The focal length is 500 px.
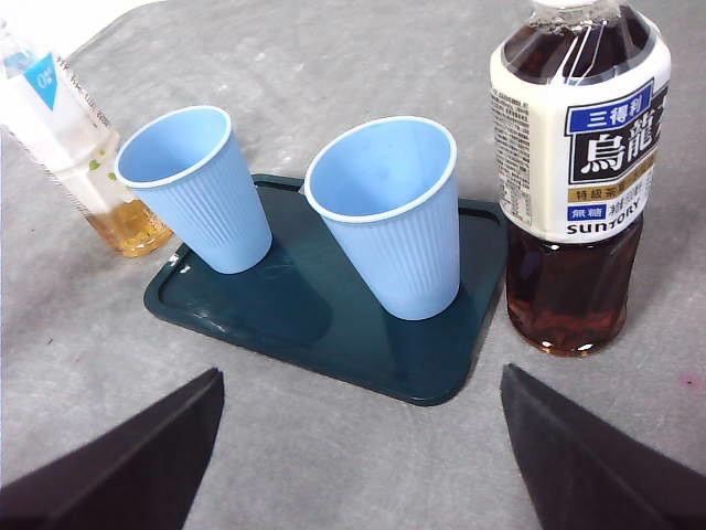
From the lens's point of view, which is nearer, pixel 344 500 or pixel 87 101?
pixel 344 500

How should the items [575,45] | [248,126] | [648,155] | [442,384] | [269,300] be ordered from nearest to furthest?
[575,45]
[648,155]
[442,384]
[269,300]
[248,126]

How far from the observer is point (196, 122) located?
0.358 meters

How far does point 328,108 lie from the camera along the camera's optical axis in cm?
51.2

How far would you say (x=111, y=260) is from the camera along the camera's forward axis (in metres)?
0.447

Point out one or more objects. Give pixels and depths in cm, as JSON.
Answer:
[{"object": "tea bottle", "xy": [573, 176], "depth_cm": 18.8}, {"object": "tray", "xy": [330, 320], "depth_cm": 33.8}]

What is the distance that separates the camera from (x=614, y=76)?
162 mm

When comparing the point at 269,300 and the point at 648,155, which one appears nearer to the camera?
the point at 648,155

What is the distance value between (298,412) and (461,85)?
339mm

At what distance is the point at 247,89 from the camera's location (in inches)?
22.85

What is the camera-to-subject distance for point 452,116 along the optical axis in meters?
0.450

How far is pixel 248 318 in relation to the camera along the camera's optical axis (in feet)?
1.174

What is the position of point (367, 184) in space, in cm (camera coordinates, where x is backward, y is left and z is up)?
(-30.9, -0.4, 4.9)

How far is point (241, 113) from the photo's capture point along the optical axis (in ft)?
1.806

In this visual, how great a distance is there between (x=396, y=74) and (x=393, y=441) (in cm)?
38.2

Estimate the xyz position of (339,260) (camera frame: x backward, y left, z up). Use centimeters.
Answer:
(-37.1, 1.7, 0.3)

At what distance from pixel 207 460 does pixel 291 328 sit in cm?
22.9

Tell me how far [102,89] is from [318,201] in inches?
22.59
